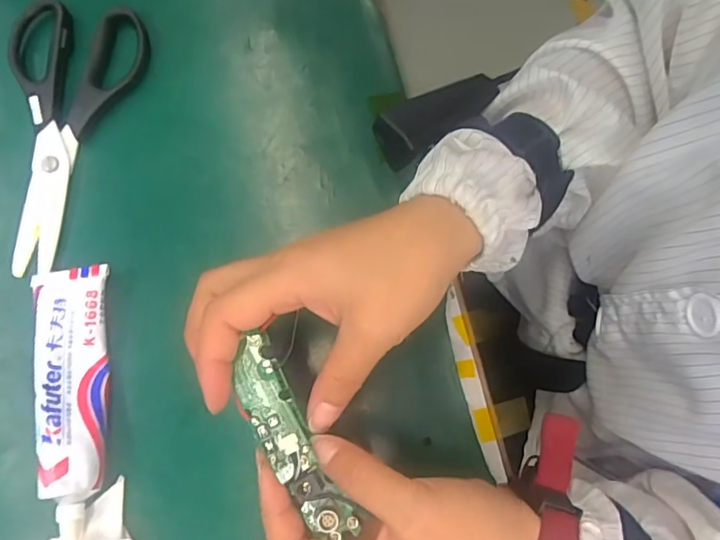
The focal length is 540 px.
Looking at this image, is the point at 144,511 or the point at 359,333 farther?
the point at 144,511

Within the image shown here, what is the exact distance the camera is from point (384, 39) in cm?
37.0

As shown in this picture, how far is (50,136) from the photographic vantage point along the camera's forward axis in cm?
36.4

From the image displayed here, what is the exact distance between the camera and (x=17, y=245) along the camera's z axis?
1.153ft

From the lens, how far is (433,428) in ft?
1.07

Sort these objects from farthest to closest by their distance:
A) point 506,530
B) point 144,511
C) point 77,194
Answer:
point 77,194 > point 144,511 > point 506,530

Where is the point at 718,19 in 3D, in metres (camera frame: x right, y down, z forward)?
(0.177, -0.123, 0.263)

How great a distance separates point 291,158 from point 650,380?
0.836 ft

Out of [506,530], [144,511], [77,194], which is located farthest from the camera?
[77,194]

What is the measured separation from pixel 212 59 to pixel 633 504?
0.38m

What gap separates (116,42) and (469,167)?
0.903 ft

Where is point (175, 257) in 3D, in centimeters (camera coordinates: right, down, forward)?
(-11.9, -0.8, 35.2)

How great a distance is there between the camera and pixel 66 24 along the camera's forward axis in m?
0.38

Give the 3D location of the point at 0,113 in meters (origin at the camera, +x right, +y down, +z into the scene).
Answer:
(-0.242, -0.105, 0.374)

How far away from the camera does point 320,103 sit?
1.218 ft

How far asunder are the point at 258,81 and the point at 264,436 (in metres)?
0.24

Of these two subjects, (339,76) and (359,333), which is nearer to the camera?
(359,333)

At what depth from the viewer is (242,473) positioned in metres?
0.33

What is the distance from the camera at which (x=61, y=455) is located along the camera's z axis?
304 millimetres

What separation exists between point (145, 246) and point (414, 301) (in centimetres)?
20.1

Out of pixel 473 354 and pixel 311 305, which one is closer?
pixel 311 305

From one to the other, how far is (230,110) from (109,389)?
0.643 ft

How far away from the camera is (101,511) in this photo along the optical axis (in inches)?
12.48
